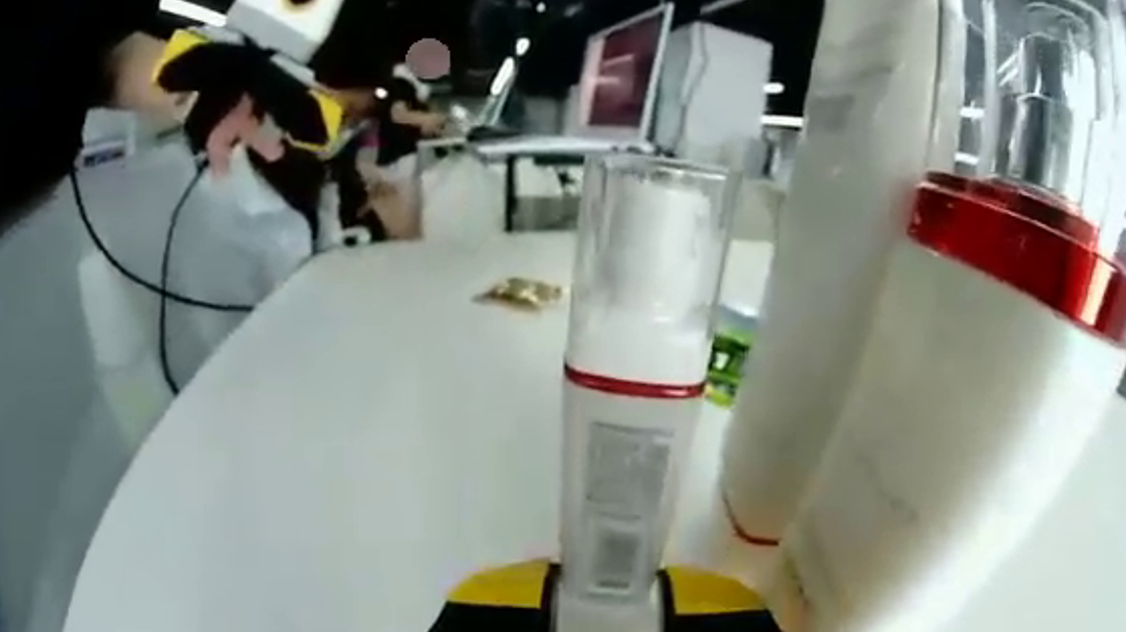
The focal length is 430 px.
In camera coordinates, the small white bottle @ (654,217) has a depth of 66 mm.
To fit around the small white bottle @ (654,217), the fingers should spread 26 mm.
